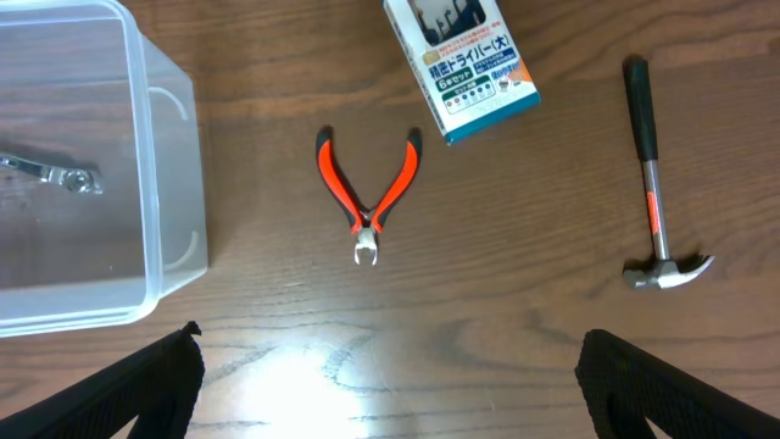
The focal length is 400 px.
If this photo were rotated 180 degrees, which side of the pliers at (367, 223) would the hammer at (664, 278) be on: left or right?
left
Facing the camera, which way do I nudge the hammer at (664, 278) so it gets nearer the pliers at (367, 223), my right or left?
right
